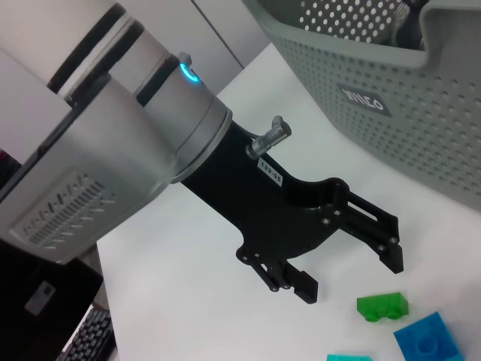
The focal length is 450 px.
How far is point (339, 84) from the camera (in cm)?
33.1
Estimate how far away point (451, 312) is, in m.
0.292
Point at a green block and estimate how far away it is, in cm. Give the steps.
Position in the image: (383, 306)
Edge pixels: (358, 311), (408, 304)
Span in pixels = √((408 - 358)² + (311 - 304)²) = 50 px
Physical span ≈ 3.3 cm
Distance from the camera = focal length · physical span / span in pixels = 450 · 3.3 / 50 = 29.7 cm
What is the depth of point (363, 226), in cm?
28.5
